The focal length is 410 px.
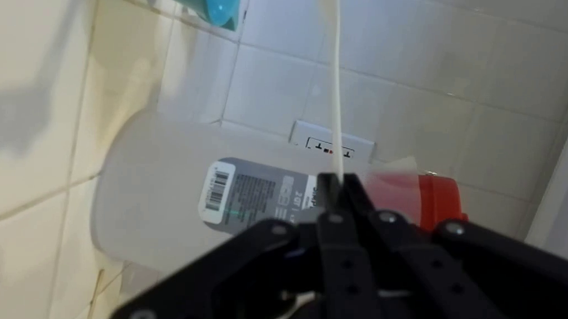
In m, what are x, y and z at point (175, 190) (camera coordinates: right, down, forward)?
(-0.072, 0.020, 0.267)

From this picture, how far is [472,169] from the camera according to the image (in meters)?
0.611

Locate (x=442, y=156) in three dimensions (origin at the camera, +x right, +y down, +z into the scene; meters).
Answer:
(0.234, -0.004, 0.613)

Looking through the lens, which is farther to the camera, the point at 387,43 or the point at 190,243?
the point at 387,43

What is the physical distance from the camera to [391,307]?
9.2 centimetres

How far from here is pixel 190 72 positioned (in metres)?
0.396

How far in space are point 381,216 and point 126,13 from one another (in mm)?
200

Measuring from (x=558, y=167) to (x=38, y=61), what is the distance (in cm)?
59.7

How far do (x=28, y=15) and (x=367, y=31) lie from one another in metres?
0.487

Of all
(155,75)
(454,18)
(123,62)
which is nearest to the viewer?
(123,62)

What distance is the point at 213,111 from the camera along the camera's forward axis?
543mm

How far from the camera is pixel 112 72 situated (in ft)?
0.808

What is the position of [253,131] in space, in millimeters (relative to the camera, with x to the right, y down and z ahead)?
(-47, -42, 614)

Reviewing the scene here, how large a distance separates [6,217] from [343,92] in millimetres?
485

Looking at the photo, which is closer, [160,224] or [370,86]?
[160,224]

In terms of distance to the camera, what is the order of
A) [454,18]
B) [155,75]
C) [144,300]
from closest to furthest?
[144,300]
[155,75]
[454,18]

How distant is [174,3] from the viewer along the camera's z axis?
311 mm

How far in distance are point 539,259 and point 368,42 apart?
20.23 inches

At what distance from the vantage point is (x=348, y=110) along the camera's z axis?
608 millimetres

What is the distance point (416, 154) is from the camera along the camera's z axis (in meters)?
0.616

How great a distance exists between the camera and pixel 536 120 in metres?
0.582

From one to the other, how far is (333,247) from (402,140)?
1.758 feet

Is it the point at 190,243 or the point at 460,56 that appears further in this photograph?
the point at 460,56
